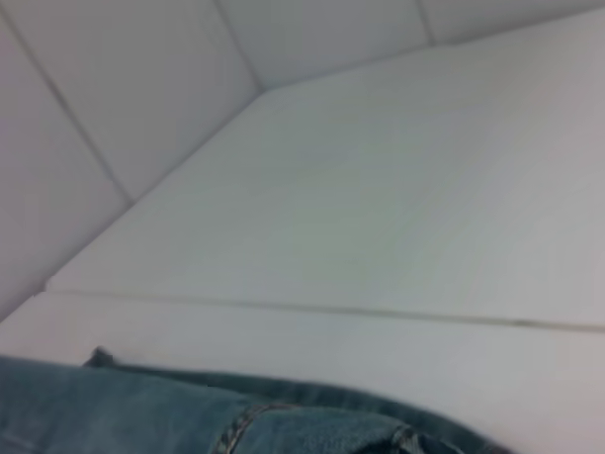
In camera coordinates, the spot at pixel (580,96) has a depth of 60.3 cm.
The camera is separated from the spot at pixel (555,151) by 53.9 cm.
In this image, the depth of the spot at pixel (514,323) is roughly 38.9 cm.
Measured from the camera, the spot at pixel (322,140) is 83.9 cm away.
The z-distance from the camera to the spot at pixel (570,215) is 45.5 cm.
The distance of the spot at pixel (387,33) from the spot at pixel (322,140) is about 24.3 cm.
Of the spot at pixel (518,314) and the spot at pixel (387,33), the lower depth value goes to the spot at pixel (518,314).
Going straight from the spot at pixel (580,96) to the spot at pixel (570,215) covers 20.6 cm.
